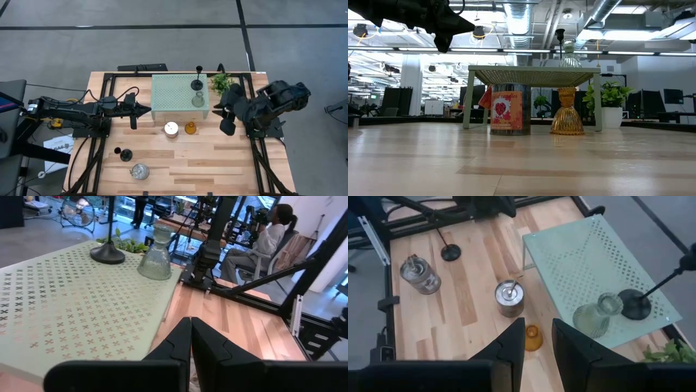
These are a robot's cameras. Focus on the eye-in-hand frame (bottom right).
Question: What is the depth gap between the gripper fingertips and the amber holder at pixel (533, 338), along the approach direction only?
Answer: 256 mm

